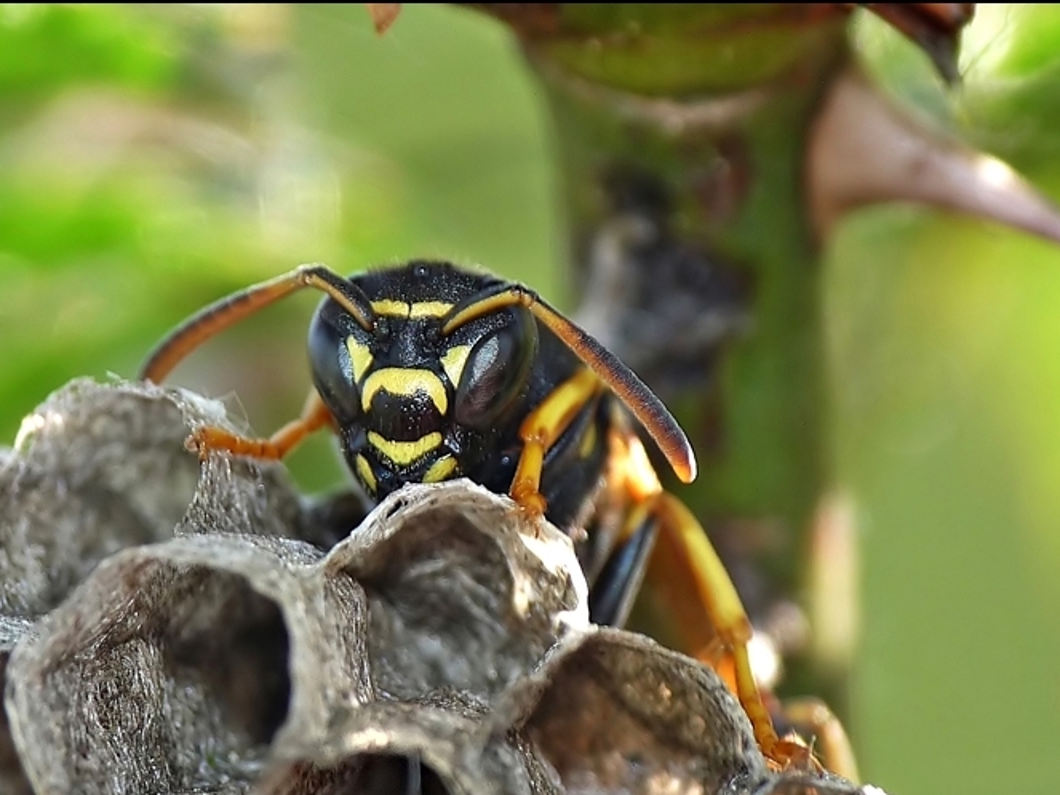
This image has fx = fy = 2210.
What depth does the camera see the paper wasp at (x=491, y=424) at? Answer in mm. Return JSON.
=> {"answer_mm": 35}
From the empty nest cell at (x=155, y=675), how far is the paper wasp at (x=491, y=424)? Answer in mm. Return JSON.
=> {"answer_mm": 7}
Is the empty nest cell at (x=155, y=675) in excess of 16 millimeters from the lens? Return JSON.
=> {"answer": true}
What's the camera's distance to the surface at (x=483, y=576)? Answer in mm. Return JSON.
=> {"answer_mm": 34}
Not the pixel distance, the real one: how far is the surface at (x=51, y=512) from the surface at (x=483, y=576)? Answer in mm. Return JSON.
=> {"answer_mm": 7}
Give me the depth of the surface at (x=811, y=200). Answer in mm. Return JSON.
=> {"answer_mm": 37}
